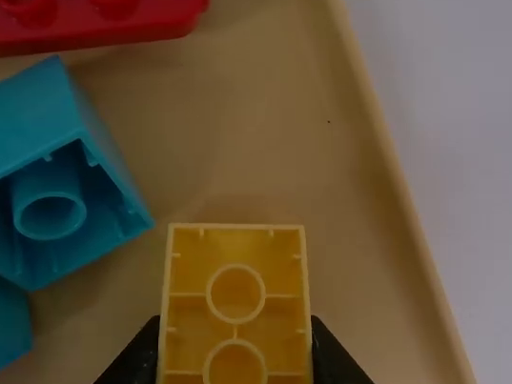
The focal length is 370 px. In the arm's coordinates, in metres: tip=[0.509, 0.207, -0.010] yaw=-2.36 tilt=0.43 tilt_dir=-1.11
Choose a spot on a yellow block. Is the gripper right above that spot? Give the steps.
Yellow block: at (235, 325)
Where the gripper would land: (229, 337)
Gap right in the picture ≈ -0.001 m
Gap up in the picture ≈ 0.009 m
Picture right, in the arm's axes = (cos(yaw), sin(yaw)) = (cos(-2.36), sin(-2.36)) = (-0.710, -0.704)
Picture up, in the arm's axes = (-sin(yaw), cos(yaw)) = (0.704, -0.710)
Move = gap right × picture right + gap up × picture up = -0.001 × (-0.710, -0.704) + 0.009 × (0.704, -0.710) = (0.007, -0.006) m
Goal = tip + move = (0.509, 0.207) + (0.007, -0.006) = (0.516, 0.201) m
Length of the move = √(0.007² + (-0.006)²) = 0.009 m
Lined up (within 0.02 m)? 0.009 < 0.02, so yes
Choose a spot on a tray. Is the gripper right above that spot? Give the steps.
Tray: at (391, 171)
Where the gripper would land: (229, 337)
Gap right in the picture ≈ 0.046 m
Gap up in the picture ≈ 0.042 m
Picture right, in the arm's axes = (cos(yaw), sin(yaw)) = (cos(-2.36), sin(-2.36)) = (-0.710, -0.704)
Picture up, in the arm's axes = (-sin(yaw), cos(yaw)) = (0.704, -0.710)
Move = gap right × picture right + gap up × picture up = 0.046 × (-0.710, -0.704) + 0.042 × (0.704, -0.710) = (-0.003, -0.062) m
Goal = tip + move = (0.509, 0.207) + (-0.003, -0.062) = (0.506, 0.145) m
Length of the move = √((-0.003)² + (-0.062)²) = 0.062 m
Lined up (within 0.02 m)? 0.062 ≥ 0.02, so no
